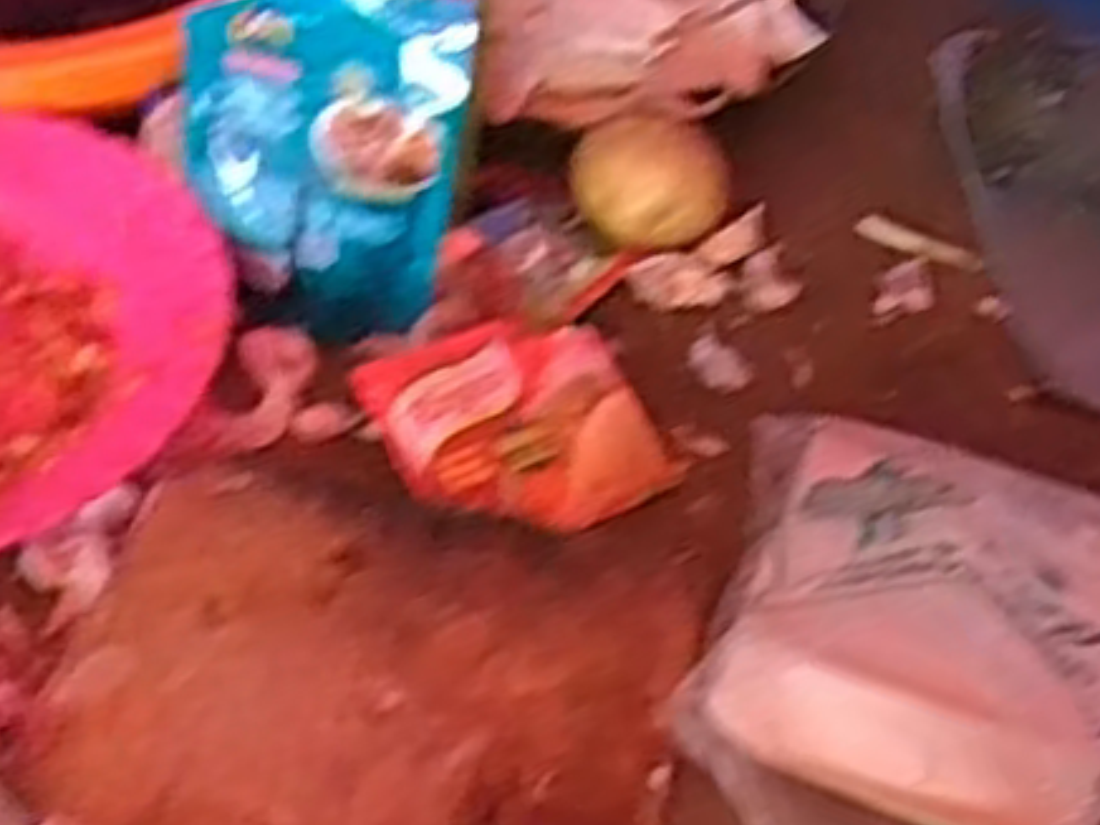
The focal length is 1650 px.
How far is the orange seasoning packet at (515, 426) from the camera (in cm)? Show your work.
Opposite edges: (372, 426), (656, 426)
Actual size ≈ 8.9 cm
Size in pixels = 656 − 372 = 284 px
Distance = focal length × actual size ÷ size in pixels = 1650 × 8.9 ÷ 284 = 51.7 cm
